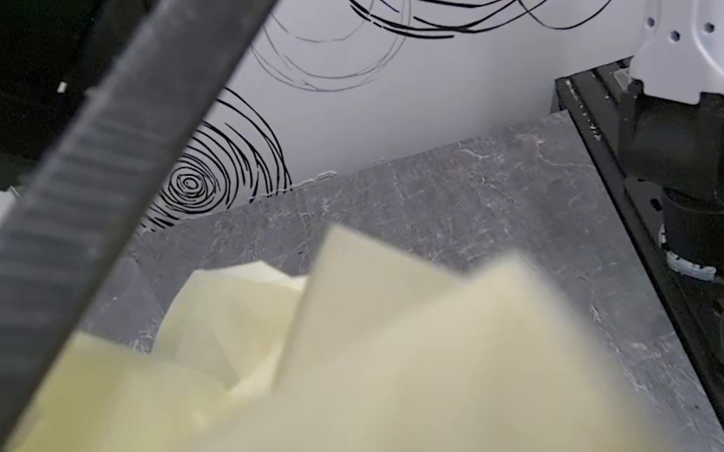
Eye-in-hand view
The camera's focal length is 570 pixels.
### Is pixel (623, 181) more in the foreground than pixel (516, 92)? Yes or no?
Yes.

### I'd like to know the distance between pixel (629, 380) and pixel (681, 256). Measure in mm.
97mm.

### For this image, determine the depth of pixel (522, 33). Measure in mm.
665mm.

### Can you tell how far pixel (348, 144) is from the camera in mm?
765mm.

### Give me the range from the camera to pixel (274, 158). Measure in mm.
784mm.

